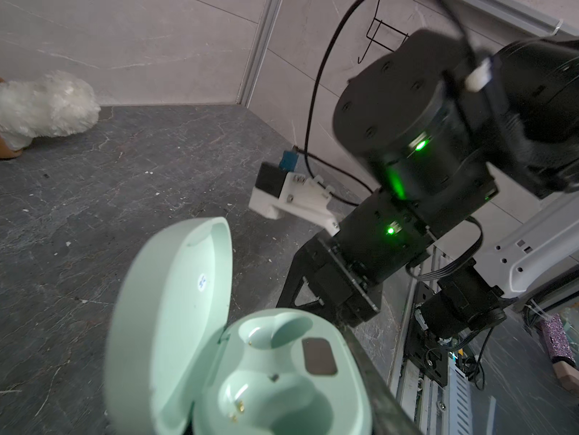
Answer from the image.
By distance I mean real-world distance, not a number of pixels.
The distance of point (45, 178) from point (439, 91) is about 47 cm.
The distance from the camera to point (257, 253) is 41 cm.
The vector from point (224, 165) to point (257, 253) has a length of 23 cm.
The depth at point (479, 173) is 15 cm.
